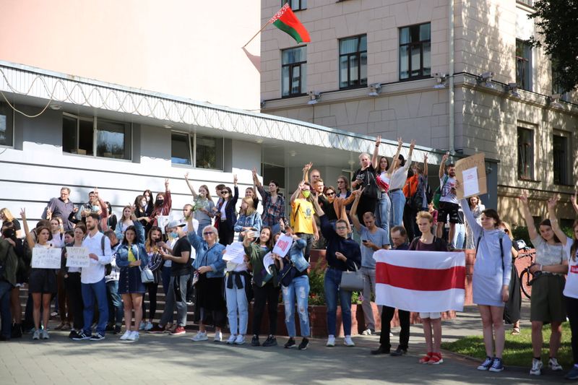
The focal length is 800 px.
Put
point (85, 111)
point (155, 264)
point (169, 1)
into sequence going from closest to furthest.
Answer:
1. point (155, 264)
2. point (85, 111)
3. point (169, 1)

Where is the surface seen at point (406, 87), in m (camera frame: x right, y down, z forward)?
(4.66, -4.16, 31.80)

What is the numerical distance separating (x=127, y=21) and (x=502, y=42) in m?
18.0

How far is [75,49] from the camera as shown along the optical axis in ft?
65.0

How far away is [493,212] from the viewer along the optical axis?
1086 cm

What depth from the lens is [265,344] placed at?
1283cm

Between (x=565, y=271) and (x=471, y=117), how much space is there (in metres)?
21.5

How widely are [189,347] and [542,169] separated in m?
26.7

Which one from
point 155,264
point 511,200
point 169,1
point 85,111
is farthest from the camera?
point 511,200

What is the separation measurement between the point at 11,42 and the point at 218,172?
6.24m

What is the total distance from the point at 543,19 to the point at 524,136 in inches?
231

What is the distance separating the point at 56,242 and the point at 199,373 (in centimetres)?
600

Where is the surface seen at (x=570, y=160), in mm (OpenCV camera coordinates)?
(13193, -1490, 37562)

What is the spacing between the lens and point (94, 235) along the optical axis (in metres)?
13.9

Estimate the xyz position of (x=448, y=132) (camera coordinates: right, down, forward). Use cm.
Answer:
(615, -231, 3091)

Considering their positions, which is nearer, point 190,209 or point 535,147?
point 190,209

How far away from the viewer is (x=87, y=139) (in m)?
19.0

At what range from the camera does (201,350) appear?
12258mm

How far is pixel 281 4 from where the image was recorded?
35812 mm

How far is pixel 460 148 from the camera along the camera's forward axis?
3067cm

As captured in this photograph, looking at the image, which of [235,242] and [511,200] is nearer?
[235,242]

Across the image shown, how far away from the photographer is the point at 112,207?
1912 cm

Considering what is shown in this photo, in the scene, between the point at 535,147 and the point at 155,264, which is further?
the point at 535,147
